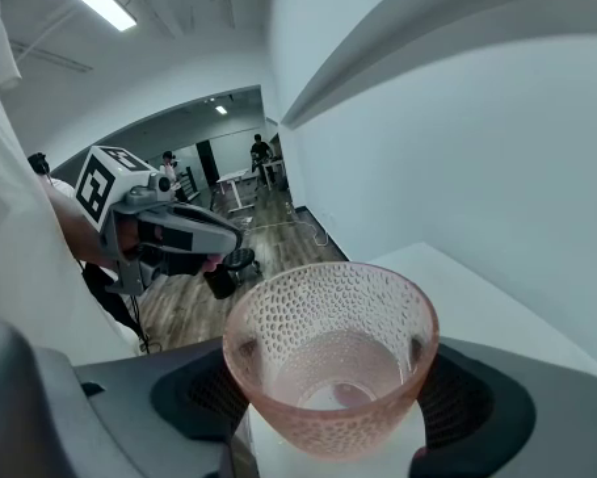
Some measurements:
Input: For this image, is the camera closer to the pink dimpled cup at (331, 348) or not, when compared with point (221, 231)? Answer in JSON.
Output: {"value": true}
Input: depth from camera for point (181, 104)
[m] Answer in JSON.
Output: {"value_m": 2.720}
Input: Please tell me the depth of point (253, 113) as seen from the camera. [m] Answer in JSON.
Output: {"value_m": 4.592}
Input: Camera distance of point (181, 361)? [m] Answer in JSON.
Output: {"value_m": 0.054}
